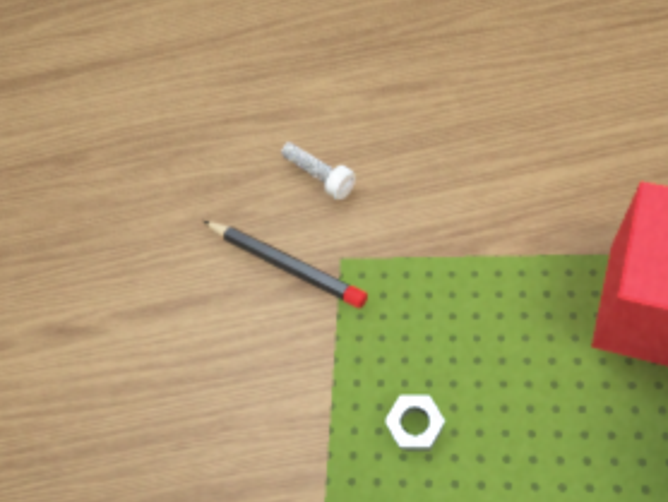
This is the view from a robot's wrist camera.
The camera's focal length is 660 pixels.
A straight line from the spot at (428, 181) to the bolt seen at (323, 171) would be 0.050 metres long.
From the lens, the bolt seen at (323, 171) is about 0.316 metres away.
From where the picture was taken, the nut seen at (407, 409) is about 0.259 metres away.
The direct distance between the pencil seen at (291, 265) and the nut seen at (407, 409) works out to 0.083 metres.
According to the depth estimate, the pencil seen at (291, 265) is 0.298 metres from the camera.
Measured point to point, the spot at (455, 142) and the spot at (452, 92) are 0.032 metres apart.
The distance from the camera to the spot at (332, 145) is 0.336 metres.
